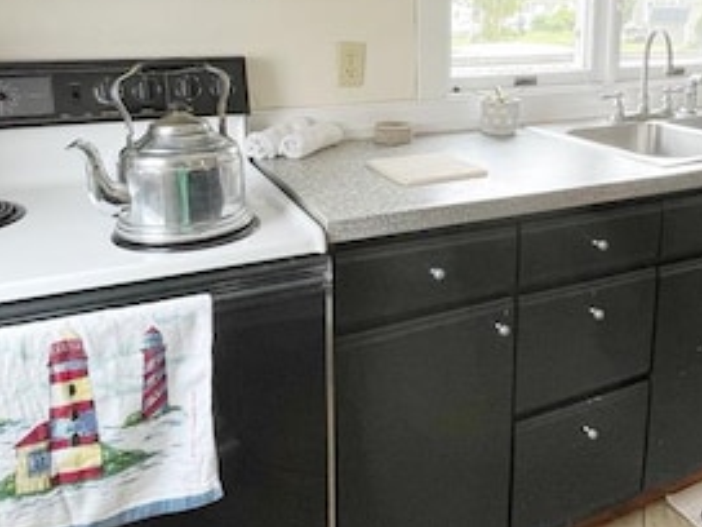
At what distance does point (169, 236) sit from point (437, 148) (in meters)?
0.84

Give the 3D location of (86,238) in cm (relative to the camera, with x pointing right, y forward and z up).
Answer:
(-43, 121, 6)

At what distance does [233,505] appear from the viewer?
49.8 inches

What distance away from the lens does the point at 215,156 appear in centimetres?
117

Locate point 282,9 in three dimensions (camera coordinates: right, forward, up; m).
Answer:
(-0.17, 1.69, 0.67)

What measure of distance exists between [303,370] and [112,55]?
0.88 metres

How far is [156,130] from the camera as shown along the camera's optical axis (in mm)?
1170

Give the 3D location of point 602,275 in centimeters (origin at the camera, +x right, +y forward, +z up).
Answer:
(57, 151, -1)

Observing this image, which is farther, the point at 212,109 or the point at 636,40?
the point at 636,40

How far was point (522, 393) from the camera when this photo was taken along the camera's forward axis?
153cm

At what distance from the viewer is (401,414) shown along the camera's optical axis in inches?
55.8

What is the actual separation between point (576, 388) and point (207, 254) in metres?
0.93

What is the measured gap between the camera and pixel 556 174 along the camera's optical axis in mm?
1494

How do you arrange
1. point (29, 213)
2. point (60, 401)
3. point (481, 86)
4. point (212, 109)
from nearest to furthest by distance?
point (60, 401), point (29, 213), point (212, 109), point (481, 86)

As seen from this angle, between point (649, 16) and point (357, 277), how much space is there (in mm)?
1676

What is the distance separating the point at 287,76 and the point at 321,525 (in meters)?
1.04

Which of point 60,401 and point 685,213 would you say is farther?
point 685,213

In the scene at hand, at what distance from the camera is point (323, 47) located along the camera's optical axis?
1767 millimetres

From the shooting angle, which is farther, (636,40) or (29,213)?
(636,40)

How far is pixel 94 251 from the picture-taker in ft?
3.76

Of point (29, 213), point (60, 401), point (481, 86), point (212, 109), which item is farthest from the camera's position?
point (481, 86)

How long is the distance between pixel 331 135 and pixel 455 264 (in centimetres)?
58

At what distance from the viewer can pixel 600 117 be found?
2.16m
